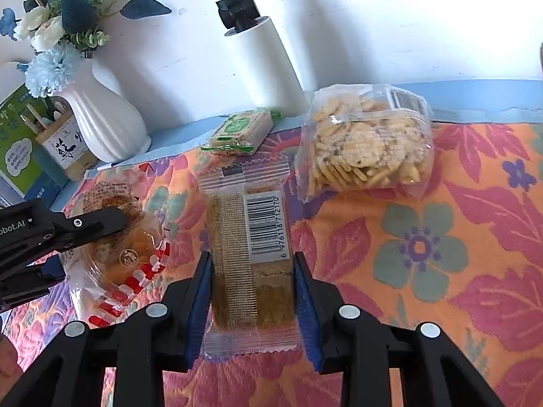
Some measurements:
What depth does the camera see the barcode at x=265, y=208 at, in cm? 11.6 centimeters
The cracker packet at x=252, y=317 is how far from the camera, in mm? 109 millimeters
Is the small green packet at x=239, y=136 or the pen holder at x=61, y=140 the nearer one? the small green packet
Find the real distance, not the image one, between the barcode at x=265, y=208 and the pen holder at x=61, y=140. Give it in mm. 478 millimeters
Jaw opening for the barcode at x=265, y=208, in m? 0.016 meters
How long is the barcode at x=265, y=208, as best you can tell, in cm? 2.9 centimeters
